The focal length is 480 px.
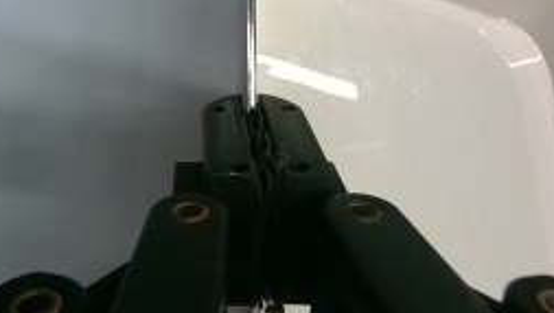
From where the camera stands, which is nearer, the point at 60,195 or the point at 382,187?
the point at 60,195

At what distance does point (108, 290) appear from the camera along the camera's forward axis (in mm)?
65

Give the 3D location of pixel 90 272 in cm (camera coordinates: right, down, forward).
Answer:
(-5.3, 3.3, 13.2)

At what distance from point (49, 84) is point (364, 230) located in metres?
0.113

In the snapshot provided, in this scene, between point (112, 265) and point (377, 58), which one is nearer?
point (112, 265)

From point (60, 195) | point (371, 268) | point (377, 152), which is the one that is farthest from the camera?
point (377, 152)

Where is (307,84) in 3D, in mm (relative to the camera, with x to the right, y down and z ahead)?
(11, -27, 178)

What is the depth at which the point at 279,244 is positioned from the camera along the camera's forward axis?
0.083 m

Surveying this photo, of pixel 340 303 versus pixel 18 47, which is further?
pixel 18 47

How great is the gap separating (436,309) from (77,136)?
117 millimetres

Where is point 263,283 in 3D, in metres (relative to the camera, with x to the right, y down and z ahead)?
(-0.003, 0.022, 0.084)

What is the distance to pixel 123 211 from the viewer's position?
0.142 m

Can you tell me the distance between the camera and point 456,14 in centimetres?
22.2

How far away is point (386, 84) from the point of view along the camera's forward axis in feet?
0.636

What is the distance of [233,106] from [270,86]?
0.064 meters

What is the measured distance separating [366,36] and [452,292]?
0.492 ft

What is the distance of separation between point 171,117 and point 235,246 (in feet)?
0.297

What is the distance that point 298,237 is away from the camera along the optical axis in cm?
8.3

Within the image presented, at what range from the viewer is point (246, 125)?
0.098 metres

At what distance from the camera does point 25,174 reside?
5.08 inches

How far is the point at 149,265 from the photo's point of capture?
0.199 feet

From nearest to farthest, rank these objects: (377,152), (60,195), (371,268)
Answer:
(371,268), (60,195), (377,152)

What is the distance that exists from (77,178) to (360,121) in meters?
0.104
